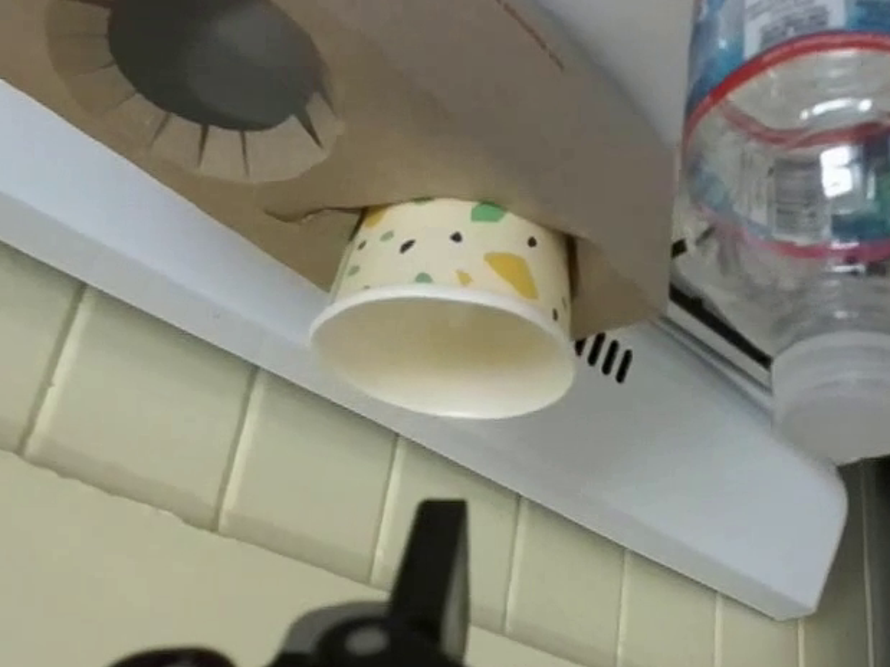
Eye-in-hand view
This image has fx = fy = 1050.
Input: Planning a pinch grasp on the coffee cup: how wide is it (centimeters)?
Output: 7.8 cm
Input: distance from camera to the coffee cup (centimeters)?
Output: 32.3 cm
Input: please estimate depth for the cardboard carrier
Report lengths in centimeters.
Output: 31.4 cm
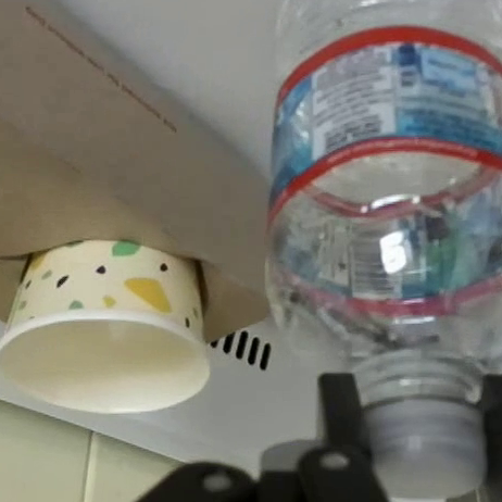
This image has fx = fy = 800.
Input: distance from camera to the coffee cup (centimeters)?
Output: 30.8 cm
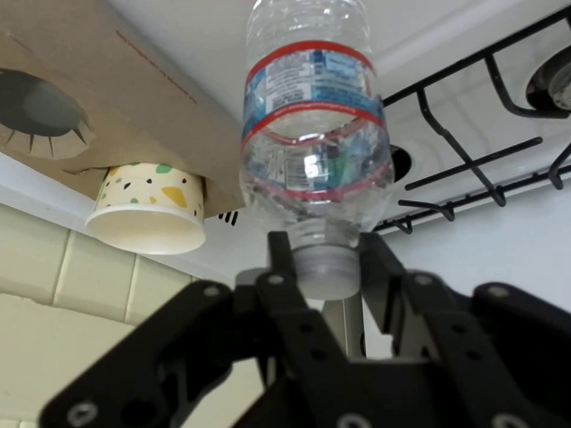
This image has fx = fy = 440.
Input: distance from camera to the coffee cup (centimeters)?
Output: 30.3 cm
